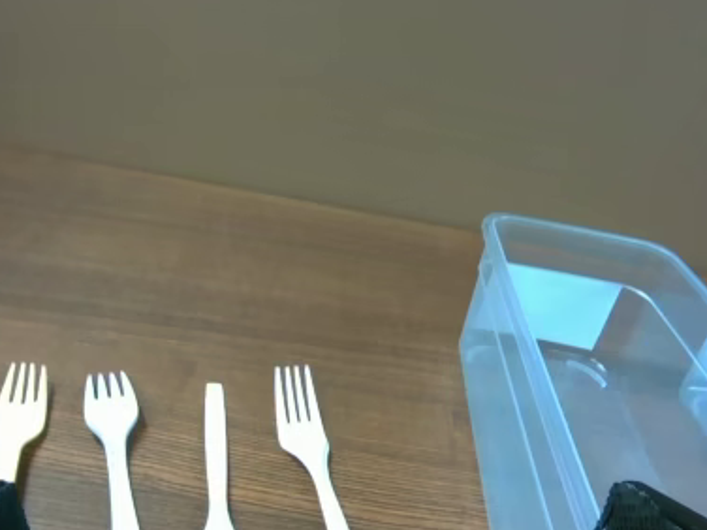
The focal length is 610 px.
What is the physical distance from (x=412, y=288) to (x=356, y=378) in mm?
136

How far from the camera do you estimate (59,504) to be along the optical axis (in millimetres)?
269

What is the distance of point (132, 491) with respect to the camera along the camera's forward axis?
11.18 inches

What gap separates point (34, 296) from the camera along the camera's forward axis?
0.403 metres

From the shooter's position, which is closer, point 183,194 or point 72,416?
point 72,416

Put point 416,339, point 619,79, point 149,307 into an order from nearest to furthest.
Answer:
point 149,307 < point 416,339 < point 619,79

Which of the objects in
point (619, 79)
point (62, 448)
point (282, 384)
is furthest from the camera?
point (619, 79)

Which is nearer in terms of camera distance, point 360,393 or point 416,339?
point 360,393

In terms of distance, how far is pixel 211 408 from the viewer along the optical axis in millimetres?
342

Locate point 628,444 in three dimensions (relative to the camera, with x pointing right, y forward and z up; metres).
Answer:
(0.173, 0.387, -0.113)

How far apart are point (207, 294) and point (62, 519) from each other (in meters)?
0.206

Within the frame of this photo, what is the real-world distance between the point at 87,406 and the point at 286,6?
38.7cm

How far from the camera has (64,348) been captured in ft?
1.192

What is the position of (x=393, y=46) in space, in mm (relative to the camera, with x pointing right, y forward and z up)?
(35, 557, 195)

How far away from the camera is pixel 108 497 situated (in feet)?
0.911

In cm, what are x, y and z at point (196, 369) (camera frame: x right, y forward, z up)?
(-9.7, 37.0, -6.5)

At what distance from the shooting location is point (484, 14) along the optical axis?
21.37 inches

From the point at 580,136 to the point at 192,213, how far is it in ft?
1.213

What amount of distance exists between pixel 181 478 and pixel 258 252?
0.248 metres

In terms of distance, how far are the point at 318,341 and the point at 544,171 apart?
0.318m

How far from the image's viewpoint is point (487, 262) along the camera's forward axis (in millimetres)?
380

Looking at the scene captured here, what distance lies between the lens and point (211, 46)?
561 mm

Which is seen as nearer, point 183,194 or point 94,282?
point 94,282
